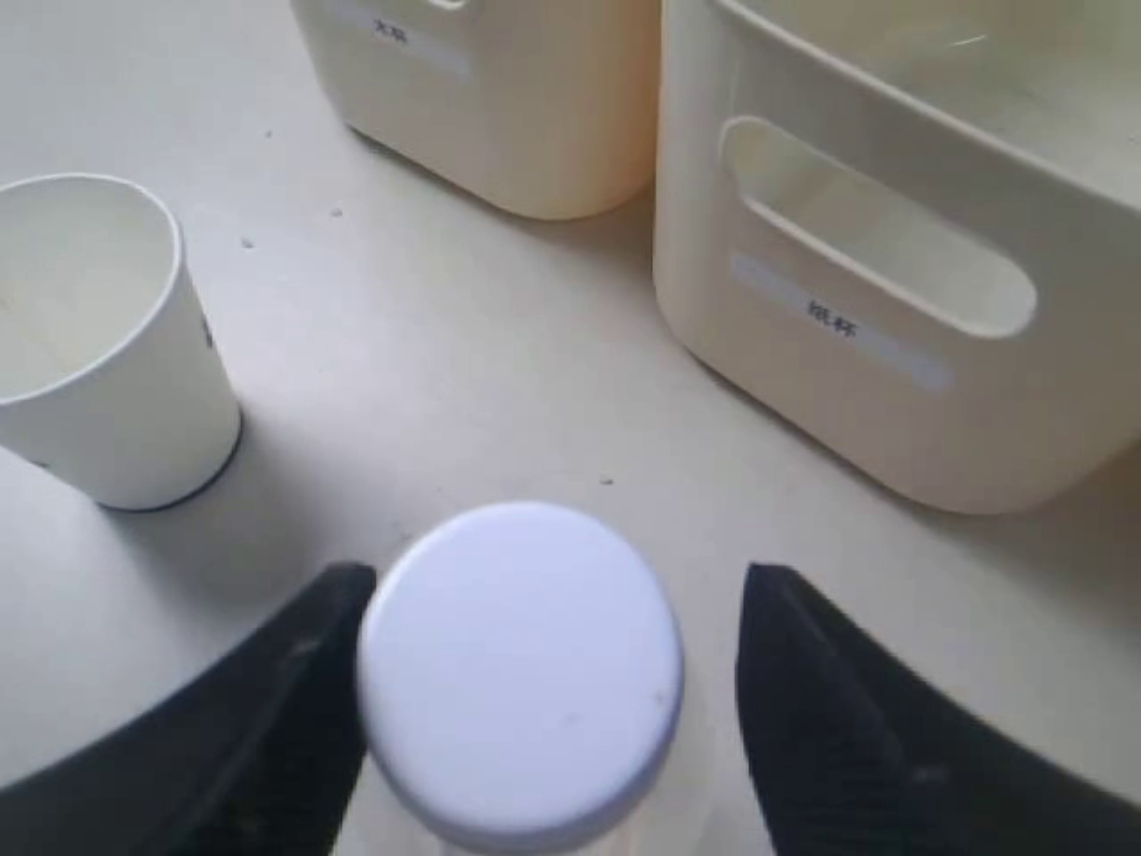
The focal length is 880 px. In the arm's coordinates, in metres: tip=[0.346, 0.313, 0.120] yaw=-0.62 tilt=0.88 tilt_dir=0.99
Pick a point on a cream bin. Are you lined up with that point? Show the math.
Cream bin: at (901, 179)
Where the gripper would land if lowered straight down: (563, 623)
Offset right in the picture ≈ 0.068 m
Offset up in the picture ≈ 0.097 m
Picture right, in the arm's axes = (cos(yaw), sin(yaw)) = (cos(-0.62), sin(-0.62)) = (0.814, -0.581)
Picture up, in the arm's axes = (-sin(yaw), cos(yaw)) = (0.581, 0.814)
Move = offset right × picture right + offset up × picture up = 0.068 × (0.814, -0.581) + 0.097 × (0.581, 0.814) = (0.112, 0.039) m
Target = tip + move = (0.346, 0.313) + (0.112, 0.039) = (0.458, 0.352) m
Length of the move = √(0.112² + 0.039²) = 0.119 m
Lined up (within 0.02 m)? 0.119 ≥ 0.02, so no
